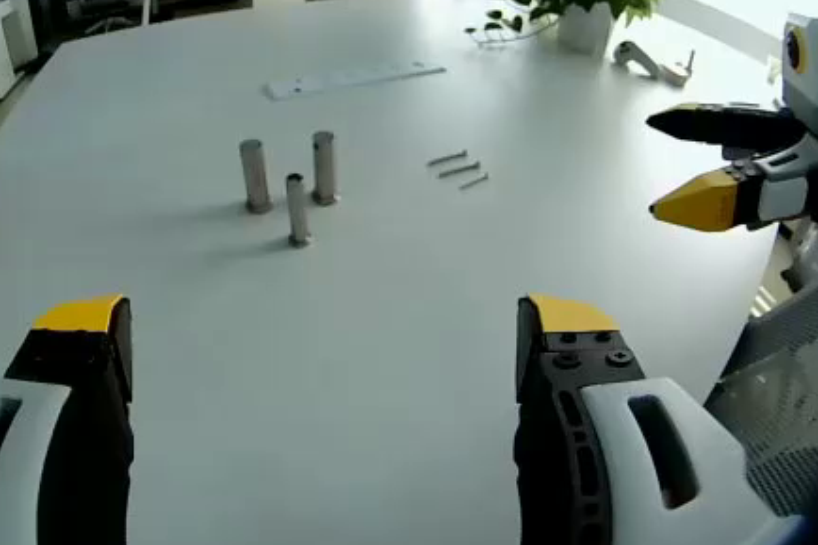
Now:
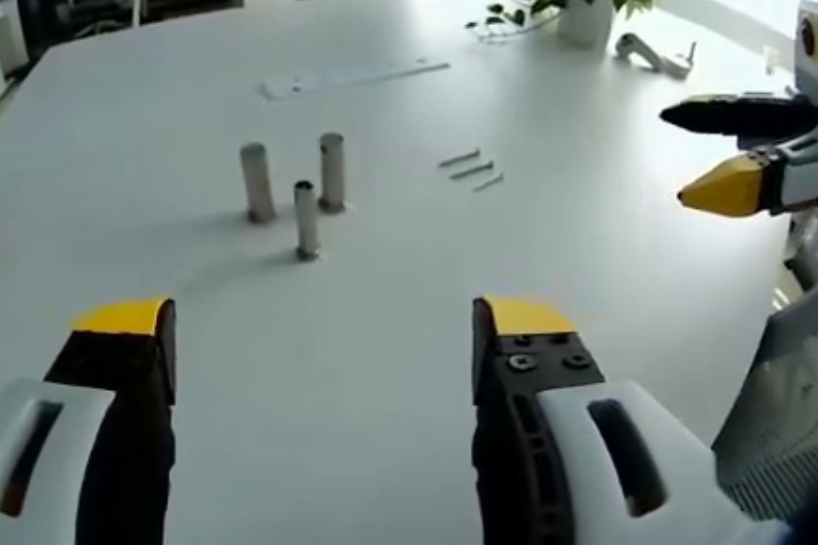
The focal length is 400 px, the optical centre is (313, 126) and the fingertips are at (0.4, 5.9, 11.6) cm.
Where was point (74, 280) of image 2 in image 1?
[76, 265]
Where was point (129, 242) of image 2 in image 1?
[131, 230]
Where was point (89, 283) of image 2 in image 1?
[90, 269]
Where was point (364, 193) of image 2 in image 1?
[354, 188]
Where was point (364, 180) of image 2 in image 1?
[355, 175]
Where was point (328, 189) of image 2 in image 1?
[320, 183]
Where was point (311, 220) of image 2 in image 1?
[301, 211]
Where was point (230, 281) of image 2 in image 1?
[225, 269]
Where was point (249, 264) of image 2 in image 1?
[244, 253]
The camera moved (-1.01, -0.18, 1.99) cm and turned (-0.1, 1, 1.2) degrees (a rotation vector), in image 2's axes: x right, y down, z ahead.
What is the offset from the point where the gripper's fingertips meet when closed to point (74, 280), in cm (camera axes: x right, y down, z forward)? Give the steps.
In image 1: (76, 265)
Lens distortion: too large to triangulate
Estimated depth ≈ 25.3 cm
Right of the camera ≈ -18.6 cm
Down from the camera ≈ 11.9 cm
Offset = (right, down, depth) - fingertips = (-18.6, 11.9, 25.3) - (0.4, 5.9, 11.6) = (-19.0, 6.0, 13.7) cm
Between the fingers? no
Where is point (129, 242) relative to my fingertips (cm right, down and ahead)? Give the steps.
In image 1: (131, 230)
Lens distortion: too large to triangulate
Estimated depth ≈ 29.3 cm
Right of the camera ≈ -15.1 cm
Down from the camera ≈ 9.5 cm
Offset = (right, down, depth) - fingertips = (-15.1, 9.5, 29.3) - (0.4, 5.9, 11.6) = (-15.5, 3.6, 17.7) cm
Between the fingers? no
